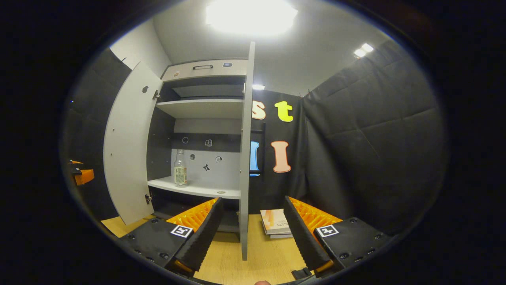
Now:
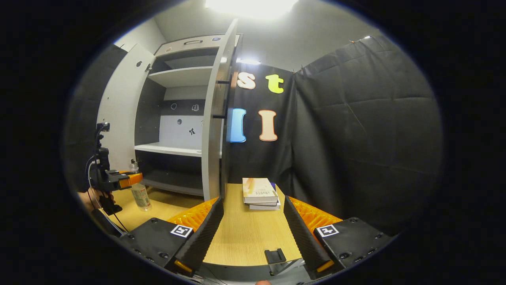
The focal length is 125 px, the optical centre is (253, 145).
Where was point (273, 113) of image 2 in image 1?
[285, 143]
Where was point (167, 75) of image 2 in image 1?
[177, 105]
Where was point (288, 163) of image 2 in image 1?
[302, 191]
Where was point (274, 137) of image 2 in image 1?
[288, 168]
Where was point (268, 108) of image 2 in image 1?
[280, 139]
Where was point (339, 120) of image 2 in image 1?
[352, 146]
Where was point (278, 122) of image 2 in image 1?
[291, 153]
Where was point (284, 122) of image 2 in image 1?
[296, 151]
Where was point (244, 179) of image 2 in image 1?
[262, 212]
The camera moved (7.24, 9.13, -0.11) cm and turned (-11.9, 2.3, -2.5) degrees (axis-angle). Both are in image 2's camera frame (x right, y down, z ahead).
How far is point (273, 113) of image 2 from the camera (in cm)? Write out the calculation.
Match in image 1: (285, 143)
Lens distortion: too large to triangulate
Depth by eye: about 112.0 cm
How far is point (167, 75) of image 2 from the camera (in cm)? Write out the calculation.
Match in image 1: (177, 105)
Lens distortion: too large to triangulate
Depth by eye: about 47.0 cm
